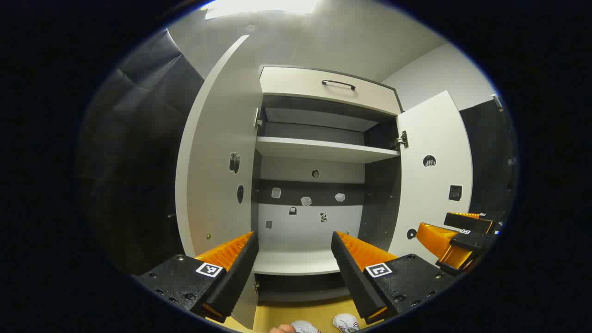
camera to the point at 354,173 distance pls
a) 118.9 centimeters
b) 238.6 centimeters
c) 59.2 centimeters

c

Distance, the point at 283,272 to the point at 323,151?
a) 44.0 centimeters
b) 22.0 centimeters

a

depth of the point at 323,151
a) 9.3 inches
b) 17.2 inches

b

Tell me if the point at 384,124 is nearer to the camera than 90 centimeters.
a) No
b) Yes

b

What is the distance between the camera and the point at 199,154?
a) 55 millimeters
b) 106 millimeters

b

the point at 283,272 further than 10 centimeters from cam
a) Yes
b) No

a

